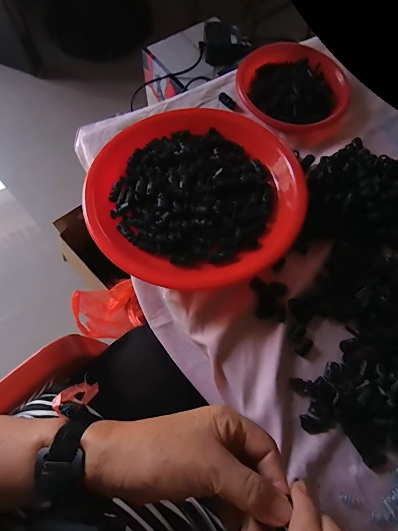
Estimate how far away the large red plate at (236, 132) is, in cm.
39.6
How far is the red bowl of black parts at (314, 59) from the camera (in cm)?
46.5
